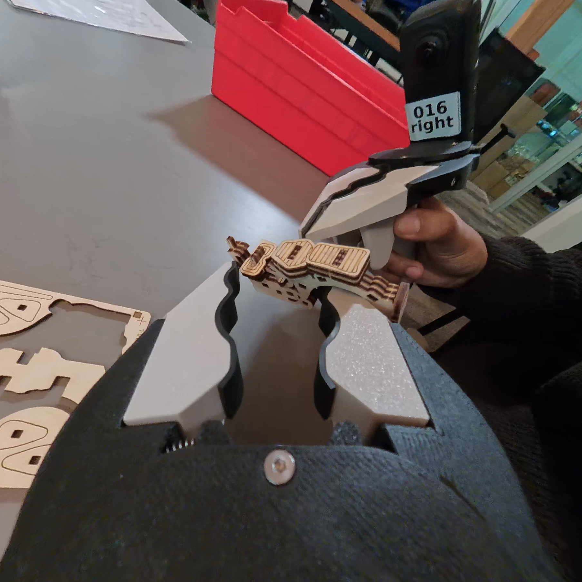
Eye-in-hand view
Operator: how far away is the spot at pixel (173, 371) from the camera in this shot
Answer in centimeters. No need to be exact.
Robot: 7 cm.
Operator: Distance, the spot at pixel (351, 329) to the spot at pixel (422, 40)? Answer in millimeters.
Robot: 207 mm.
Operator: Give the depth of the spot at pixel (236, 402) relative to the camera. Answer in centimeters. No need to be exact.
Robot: 7 cm.
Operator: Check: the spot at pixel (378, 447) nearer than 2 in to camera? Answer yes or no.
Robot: No.
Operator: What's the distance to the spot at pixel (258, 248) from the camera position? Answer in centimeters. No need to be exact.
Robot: 13 cm.
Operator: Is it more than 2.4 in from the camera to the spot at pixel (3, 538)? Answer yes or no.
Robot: Yes.
